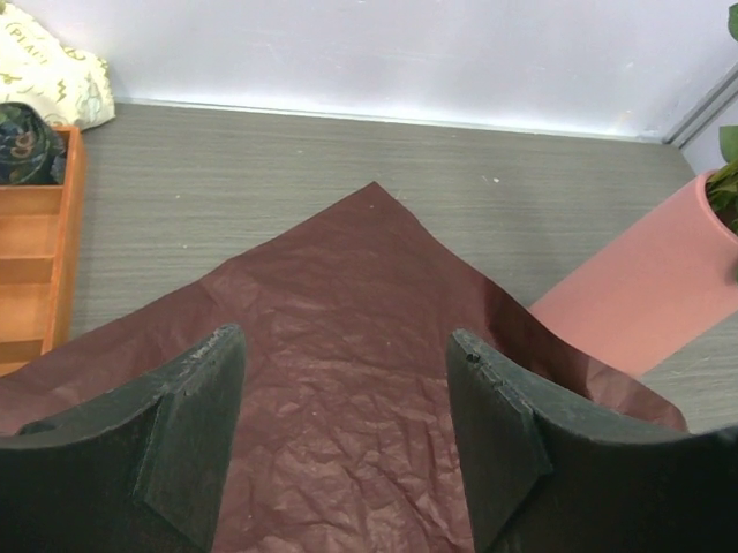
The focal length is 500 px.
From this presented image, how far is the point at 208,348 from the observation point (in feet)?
0.40

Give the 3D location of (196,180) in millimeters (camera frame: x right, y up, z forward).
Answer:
(-207, 116, 592)

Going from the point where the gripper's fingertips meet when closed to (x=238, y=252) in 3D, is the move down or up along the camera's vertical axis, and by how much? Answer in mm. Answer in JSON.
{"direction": "up", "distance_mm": 45}

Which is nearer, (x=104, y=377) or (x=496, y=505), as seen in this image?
(x=496, y=505)

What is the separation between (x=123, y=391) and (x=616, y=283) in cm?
41.1

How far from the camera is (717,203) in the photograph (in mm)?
362

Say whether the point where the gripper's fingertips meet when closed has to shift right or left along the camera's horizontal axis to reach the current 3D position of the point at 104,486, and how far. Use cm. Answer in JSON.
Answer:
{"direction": "left", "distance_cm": 2.7}

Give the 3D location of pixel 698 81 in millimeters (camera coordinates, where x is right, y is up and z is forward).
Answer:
(520, 309, 801)

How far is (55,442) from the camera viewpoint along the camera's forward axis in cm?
6.2

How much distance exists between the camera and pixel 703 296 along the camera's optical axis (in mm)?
360

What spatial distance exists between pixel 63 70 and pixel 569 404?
2.063ft

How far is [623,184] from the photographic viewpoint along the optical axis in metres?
0.80

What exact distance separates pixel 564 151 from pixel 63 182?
70.2 centimetres

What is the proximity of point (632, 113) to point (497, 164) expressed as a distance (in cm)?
28.0

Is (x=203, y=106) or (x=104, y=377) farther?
(x=203, y=106)

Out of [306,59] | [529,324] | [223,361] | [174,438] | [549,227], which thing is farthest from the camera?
[549,227]

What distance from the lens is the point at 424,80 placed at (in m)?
0.71

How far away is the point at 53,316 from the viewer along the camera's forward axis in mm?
419

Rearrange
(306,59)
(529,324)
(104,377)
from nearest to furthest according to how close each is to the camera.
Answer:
(104,377), (529,324), (306,59)

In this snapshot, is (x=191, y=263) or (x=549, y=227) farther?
(x=549, y=227)

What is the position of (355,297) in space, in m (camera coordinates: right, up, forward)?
(-0.015, -0.024, 0.556)

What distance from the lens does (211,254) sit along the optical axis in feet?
1.78

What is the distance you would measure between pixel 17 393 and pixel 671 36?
0.89 metres

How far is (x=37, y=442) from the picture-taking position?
62 mm

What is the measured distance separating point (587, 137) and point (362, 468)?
669 millimetres

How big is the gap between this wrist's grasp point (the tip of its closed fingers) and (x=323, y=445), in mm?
345

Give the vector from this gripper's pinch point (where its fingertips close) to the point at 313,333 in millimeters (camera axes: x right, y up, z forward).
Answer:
(-51, -41, 372)
